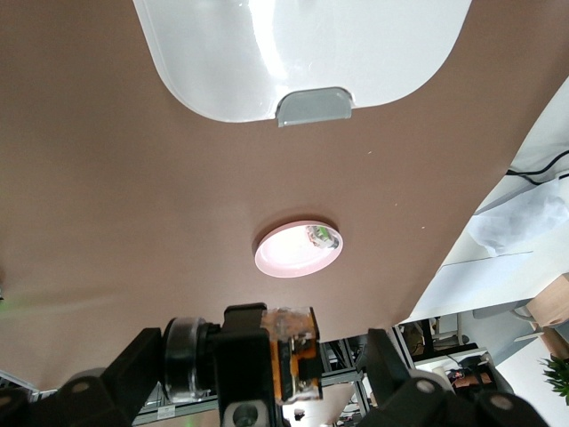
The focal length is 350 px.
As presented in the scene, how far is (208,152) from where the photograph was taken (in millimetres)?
492

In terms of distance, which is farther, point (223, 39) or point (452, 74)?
point (452, 74)

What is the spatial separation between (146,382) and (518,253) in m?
1.122

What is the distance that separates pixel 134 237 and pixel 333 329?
2.492 feet

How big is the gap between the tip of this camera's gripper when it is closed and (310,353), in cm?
2.8

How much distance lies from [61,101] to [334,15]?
13.10 inches

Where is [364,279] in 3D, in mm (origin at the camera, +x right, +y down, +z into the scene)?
(203, 163, 903)

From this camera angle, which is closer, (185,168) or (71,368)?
(185,168)

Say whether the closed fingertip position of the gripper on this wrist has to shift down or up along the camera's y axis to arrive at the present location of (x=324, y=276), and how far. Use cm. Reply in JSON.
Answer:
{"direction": "down", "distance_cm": 8.1}

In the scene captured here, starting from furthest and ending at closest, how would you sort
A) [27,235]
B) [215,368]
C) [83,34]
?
[27,235], [83,34], [215,368]

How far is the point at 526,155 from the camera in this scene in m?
0.647

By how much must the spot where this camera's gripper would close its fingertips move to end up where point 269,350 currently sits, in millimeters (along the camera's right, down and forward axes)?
(4, -11, -33)

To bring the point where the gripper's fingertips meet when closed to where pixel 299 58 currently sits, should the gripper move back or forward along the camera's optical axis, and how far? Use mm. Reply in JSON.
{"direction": "forward", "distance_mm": 90}

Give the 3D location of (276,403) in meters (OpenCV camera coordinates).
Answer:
(-0.004, 0.070, 0.128)

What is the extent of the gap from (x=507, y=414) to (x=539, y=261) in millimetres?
1216

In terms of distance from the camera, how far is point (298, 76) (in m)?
0.265

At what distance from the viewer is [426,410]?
0.093m

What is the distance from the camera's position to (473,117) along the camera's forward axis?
54.0cm

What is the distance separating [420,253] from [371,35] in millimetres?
692

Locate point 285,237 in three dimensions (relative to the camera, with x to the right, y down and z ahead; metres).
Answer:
(-0.003, 0.038, 0.672)

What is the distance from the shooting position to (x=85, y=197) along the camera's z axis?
508 millimetres

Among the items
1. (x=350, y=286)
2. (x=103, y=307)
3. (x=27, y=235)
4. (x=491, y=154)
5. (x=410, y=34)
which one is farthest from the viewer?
(x=350, y=286)

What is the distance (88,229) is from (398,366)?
575 mm

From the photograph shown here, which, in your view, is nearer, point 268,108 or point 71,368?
point 268,108

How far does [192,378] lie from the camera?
13.9 cm

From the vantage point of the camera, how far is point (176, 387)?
0.139 metres

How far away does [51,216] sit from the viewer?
523 millimetres
